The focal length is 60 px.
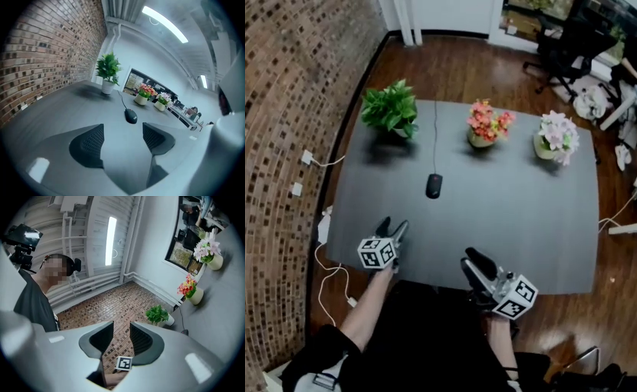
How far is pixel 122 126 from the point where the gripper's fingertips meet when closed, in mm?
141

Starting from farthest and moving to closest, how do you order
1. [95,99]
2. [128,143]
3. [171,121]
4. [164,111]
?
[164,111]
[171,121]
[95,99]
[128,143]

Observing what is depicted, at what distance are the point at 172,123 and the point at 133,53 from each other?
2.526m

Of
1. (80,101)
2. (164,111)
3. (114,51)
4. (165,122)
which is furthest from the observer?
(114,51)

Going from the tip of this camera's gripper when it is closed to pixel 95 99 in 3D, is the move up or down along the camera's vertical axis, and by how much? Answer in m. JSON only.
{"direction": "up", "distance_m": 0.037}

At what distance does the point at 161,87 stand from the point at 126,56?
94.04 inches

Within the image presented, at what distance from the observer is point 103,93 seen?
455mm

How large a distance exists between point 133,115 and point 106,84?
11.63 inches

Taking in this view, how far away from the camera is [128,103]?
46.5cm

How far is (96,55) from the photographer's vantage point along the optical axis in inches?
69.51

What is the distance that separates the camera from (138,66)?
2215 mm

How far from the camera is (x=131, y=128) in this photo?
240mm

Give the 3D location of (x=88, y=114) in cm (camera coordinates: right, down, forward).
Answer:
(-14.5, 7.4, 21.5)

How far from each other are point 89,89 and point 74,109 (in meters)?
0.264

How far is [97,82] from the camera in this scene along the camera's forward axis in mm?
2093

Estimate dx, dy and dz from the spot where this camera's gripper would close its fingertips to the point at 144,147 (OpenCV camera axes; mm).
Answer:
(70, 128, 53)

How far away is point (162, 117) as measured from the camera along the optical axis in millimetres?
459

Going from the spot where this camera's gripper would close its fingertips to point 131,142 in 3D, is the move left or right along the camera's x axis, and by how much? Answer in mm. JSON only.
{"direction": "right", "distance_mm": 23}

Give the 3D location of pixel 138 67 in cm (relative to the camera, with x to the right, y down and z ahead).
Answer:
(66.8, -124.4, 222.9)

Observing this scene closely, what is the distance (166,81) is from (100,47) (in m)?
3.482

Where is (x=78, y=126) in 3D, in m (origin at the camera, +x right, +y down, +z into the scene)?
(-0.146, 0.098, 0.151)

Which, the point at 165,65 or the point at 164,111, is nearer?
the point at 164,111

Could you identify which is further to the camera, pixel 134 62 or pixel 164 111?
pixel 134 62

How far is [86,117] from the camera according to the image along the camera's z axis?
198 mm

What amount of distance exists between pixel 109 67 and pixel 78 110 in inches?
12.60

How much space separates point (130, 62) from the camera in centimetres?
211.4

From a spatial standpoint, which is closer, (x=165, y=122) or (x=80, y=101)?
(x=80, y=101)
